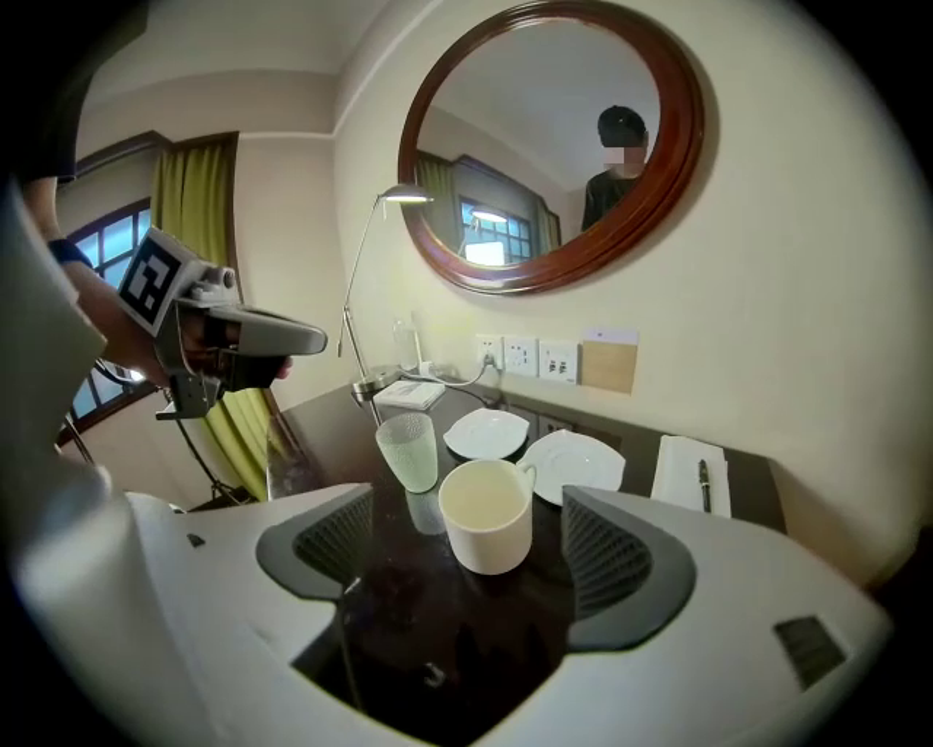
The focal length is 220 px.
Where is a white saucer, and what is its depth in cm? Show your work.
Position in the image: (484, 434)
Endpoints: (445, 434), (526, 434)
Span in pixels = 526 - 445 = 81 px
Actual span ≈ 14.9 cm
Depth = focal length · actual span / span in pixels = 220 · 14.9 / 81 = 40.5 cm
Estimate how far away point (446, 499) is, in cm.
17.7
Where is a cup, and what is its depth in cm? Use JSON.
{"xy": [419, 473], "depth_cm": 27.5}
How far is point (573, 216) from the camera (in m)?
0.31
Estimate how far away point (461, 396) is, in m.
0.58
